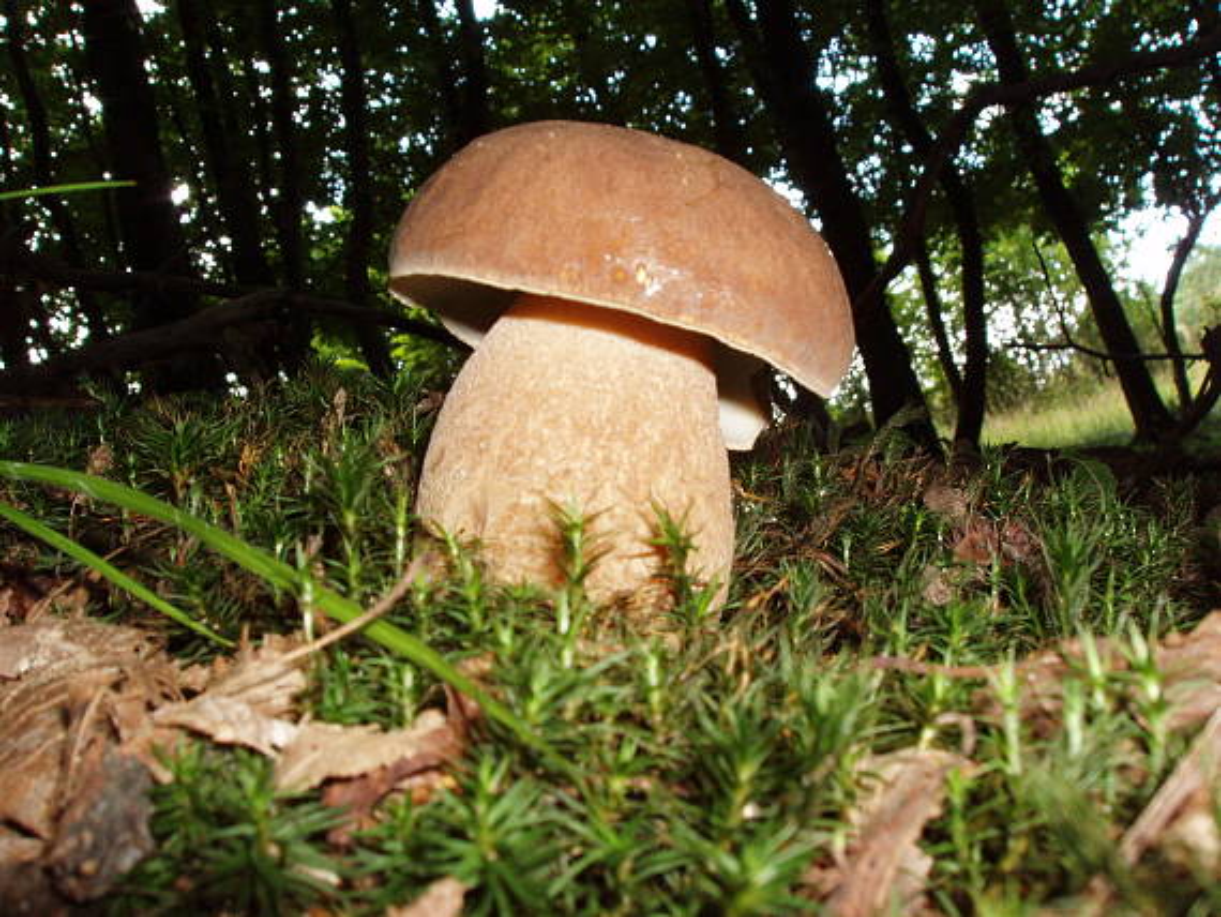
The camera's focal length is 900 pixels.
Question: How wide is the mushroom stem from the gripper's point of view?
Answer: Approximately 7.9 cm.

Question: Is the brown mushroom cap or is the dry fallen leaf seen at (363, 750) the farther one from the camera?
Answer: Farther: the brown mushroom cap

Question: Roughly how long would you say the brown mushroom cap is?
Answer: Around 11.3 cm, longest side.

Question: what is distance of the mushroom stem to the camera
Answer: The depth is 25.1 cm.

